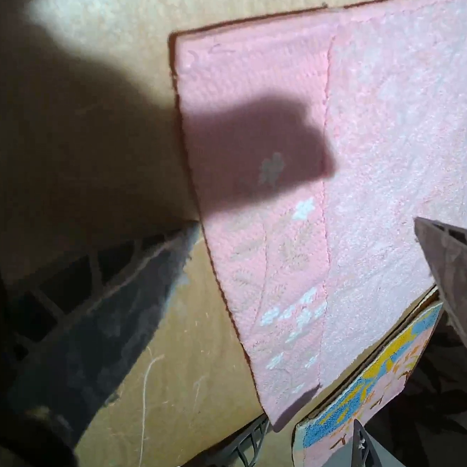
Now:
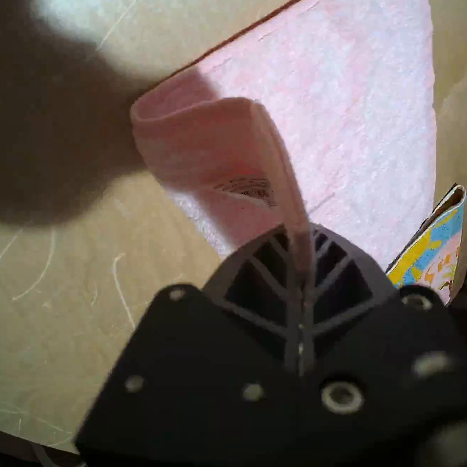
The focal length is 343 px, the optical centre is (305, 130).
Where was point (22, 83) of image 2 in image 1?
[130, 168]
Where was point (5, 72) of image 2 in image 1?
[114, 152]
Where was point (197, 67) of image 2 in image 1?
moved
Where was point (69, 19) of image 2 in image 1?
[210, 103]
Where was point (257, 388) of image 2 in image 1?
on the gripper
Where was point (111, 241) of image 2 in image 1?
[156, 345]
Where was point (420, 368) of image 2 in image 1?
on the gripper
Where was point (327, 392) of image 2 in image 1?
on the gripper
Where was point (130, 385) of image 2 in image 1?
on the gripper
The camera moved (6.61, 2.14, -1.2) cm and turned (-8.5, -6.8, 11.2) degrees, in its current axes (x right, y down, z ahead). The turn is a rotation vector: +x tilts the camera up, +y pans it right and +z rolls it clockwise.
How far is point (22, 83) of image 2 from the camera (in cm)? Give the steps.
Match in image 1: (130, 168)
Lens distortion: too large to triangulate
Depth ≈ 11.0 cm
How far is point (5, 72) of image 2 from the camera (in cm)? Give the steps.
Match in image 1: (114, 152)
Lens distortion: too large to triangulate
Depth ≈ 10.5 cm
